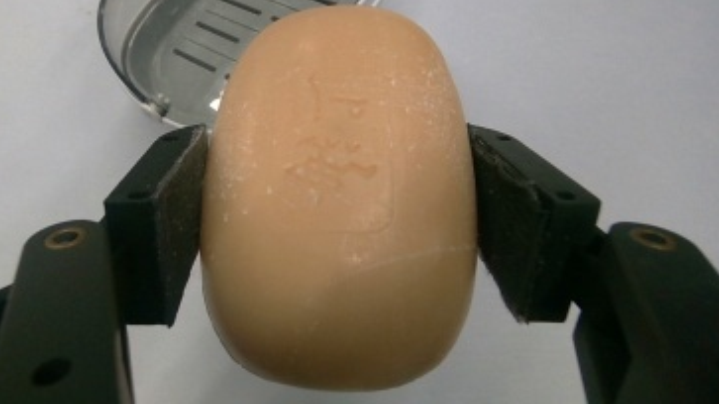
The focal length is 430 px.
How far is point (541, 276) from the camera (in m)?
0.075
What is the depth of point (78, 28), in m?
0.223
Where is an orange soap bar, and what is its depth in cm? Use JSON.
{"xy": [337, 248], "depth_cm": 7.5}
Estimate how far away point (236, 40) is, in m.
0.185
